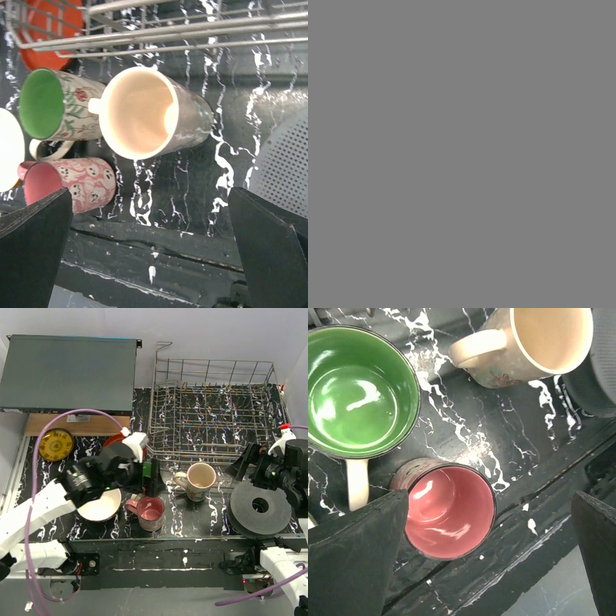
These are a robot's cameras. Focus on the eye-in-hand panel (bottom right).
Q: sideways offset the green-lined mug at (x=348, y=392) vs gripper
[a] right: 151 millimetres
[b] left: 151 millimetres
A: b
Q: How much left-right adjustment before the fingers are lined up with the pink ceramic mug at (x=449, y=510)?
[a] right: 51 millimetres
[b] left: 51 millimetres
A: b
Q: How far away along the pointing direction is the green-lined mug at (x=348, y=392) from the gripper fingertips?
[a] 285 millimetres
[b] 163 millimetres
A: b
